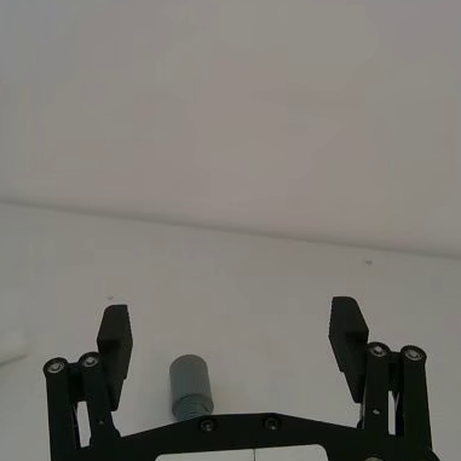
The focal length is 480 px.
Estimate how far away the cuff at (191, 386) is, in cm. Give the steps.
Actual size ~ 2.7 cm
Opposite edges: (170, 390), (210, 383)
Size in the image = sqrt((210 - 170)**2 + (390 - 383)**2) = 41 px
Depth = focal length * actual size / size in the image = 480 * 2.7 / 41 = 31.6 cm
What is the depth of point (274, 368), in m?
0.364
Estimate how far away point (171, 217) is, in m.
0.581
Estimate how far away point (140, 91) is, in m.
0.519
